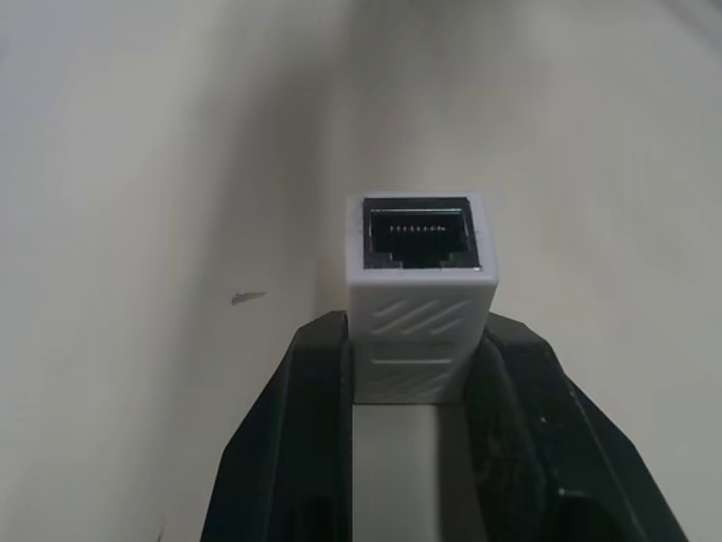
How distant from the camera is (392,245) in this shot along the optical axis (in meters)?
0.082

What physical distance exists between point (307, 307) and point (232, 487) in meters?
0.055

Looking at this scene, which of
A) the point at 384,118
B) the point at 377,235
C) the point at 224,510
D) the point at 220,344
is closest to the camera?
the point at 224,510

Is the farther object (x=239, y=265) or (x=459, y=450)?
(x=239, y=265)

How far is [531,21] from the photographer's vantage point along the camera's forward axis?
193 millimetres

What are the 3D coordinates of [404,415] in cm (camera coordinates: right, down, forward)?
(0.7, 2.5, 9.7)

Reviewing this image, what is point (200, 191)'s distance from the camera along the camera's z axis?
14.0 centimetres

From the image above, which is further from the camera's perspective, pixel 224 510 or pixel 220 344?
pixel 220 344

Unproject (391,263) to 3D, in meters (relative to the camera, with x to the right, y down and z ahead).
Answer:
(0.004, -0.001, 0.077)

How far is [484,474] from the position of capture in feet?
0.257

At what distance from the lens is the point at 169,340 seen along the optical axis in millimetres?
111

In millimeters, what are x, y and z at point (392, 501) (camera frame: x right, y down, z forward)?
(5, 37, 88)

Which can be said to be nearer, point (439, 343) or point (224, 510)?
point (224, 510)

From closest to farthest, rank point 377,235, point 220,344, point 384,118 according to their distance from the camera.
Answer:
1. point 377,235
2. point 220,344
3. point 384,118

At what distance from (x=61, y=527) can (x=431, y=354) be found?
0.066 metres

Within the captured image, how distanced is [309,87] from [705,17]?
0.462ft

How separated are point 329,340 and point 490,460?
1.09 inches

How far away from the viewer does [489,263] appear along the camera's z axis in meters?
0.076

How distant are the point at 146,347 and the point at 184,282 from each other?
0.017 m

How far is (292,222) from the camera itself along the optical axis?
132 mm

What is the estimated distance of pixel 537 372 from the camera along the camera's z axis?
0.238 ft

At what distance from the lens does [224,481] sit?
0.063 m

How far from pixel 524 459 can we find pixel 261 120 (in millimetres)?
126
